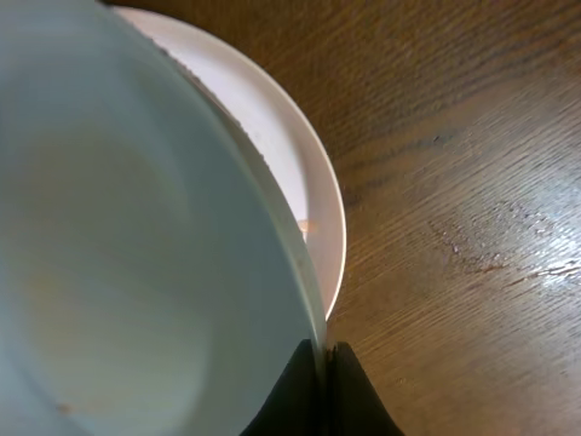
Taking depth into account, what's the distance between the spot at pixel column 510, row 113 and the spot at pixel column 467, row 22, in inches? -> 1.8 in
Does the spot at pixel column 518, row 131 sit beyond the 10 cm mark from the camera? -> yes
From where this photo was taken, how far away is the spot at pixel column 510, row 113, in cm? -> 17.4 cm
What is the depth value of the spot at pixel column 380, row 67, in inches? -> 6.8 in
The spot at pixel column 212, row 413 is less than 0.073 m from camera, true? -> no
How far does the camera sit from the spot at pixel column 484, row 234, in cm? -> 19.2 cm
